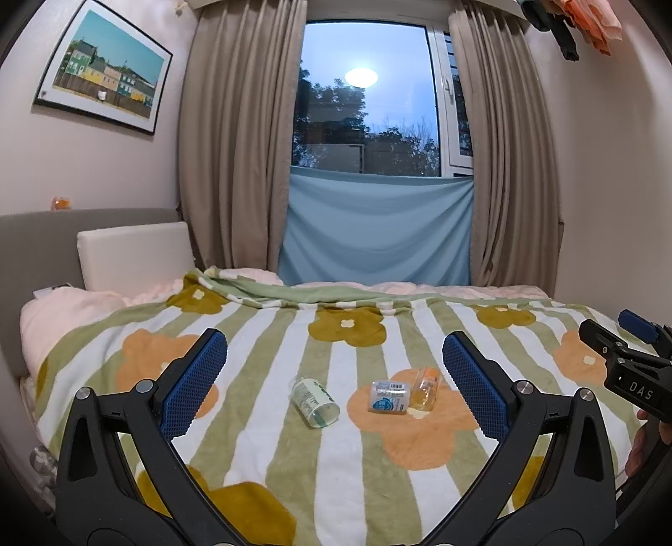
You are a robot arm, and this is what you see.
camera-to-spot at (x=287, y=213) distance - 136 centimeters.
direct distance the spot at (x=234, y=244)–the spot at (x=236, y=213) - 15 centimeters.
the spot at (x=334, y=225) depth - 138 centimeters.
the spot at (x=334, y=225)–the spot at (x=171, y=194) distance - 92 centimeters.
lens-to-spot at (x=234, y=244) distance - 117 centimeters.
the spot at (x=505, y=190) depth from viewpoint - 110 centimeters.
the spot at (x=505, y=190) ↔ the spot at (x=287, y=213) distance - 118 centimeters.
